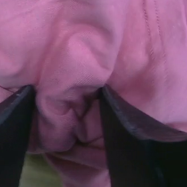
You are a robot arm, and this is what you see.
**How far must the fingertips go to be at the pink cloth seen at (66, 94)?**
It's 23mm.

